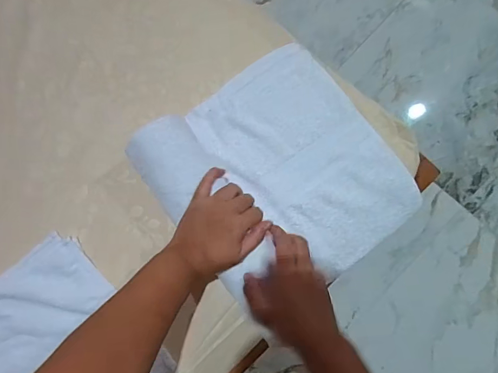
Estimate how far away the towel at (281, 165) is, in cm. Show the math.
Edge pixels: (207, 98), (347, 269)
Actual size ≈ 30.0 cm
Size in pixels = sqrt((347 - 207)^2 + (269 - 98)^2) = 221 px
Focal length ≈ 370 px
Depth = focal length * actual size / size in pixels = 370 * 30.0 / 221 = 50.2 cm
